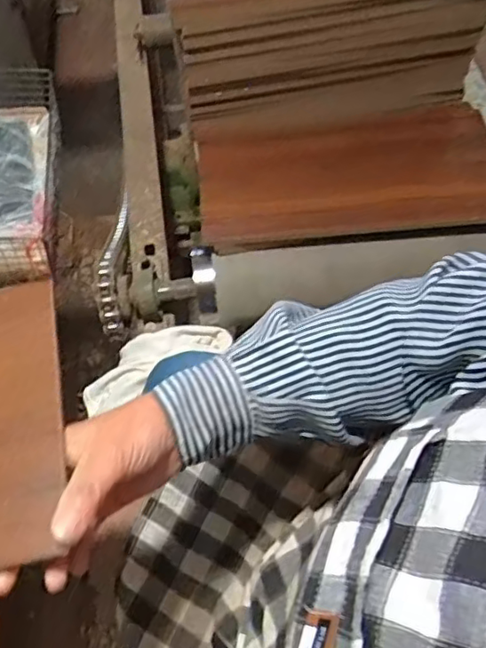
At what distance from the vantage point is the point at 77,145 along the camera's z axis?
187.5 cm

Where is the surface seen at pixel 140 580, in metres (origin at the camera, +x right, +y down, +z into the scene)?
(-0.108, 0.269, 0.636)

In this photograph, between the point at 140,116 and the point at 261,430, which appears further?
the point at 140,116

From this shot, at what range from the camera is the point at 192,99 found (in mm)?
801

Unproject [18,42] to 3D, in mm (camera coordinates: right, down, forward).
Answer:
(-601, -753, 1566)

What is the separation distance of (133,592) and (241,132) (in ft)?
1.963

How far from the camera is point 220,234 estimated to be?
729 mm

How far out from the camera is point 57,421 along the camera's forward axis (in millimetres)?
383

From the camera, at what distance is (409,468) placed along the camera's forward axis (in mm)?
311

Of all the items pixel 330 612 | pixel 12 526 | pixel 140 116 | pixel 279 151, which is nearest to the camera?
pixel 330 612

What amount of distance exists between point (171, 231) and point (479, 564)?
1220mm

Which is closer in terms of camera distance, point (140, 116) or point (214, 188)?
point (214, 188)

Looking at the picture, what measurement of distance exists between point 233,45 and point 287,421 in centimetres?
52.8

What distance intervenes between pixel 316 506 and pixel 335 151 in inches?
18.19

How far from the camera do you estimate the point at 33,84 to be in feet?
2.466

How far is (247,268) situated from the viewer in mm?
752

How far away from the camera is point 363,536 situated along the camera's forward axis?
320 millimetres

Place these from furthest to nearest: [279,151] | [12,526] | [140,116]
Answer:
1. [140,116]
2. [279,151]
3. [12,526]

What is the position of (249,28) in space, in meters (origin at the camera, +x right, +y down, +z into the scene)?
(0.007, -0.363, 0.734)

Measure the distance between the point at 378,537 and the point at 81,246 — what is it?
142.9cm

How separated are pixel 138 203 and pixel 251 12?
0.323 metres

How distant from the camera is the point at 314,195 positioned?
29.95 inches

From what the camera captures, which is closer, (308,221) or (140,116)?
(308,221)
